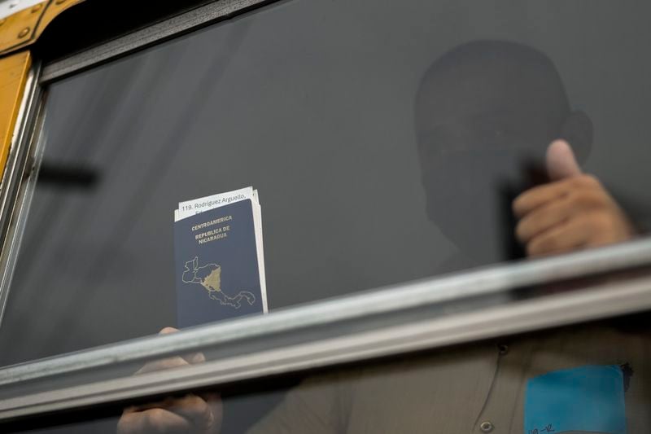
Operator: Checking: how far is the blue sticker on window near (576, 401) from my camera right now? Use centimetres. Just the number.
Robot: 102
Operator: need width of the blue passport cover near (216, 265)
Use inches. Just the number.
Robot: 3
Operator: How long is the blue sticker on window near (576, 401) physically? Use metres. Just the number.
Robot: 0.09
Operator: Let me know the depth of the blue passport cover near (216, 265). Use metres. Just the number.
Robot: 1.20
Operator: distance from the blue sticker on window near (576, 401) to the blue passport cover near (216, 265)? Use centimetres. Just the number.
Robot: 40
